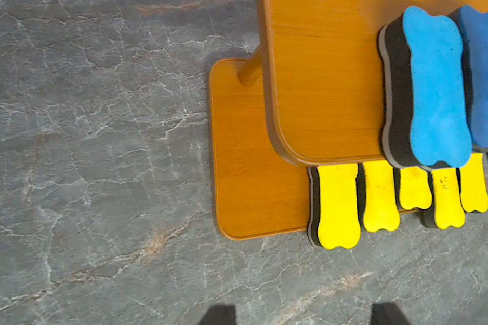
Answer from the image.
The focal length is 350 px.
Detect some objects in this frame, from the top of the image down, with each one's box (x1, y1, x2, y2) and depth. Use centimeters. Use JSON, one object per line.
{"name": "small blue object", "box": [403, 6, 472, 168], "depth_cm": 15.8}
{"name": "blue sponge eraser", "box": [378, 6, 472, 168], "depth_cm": 15.5}

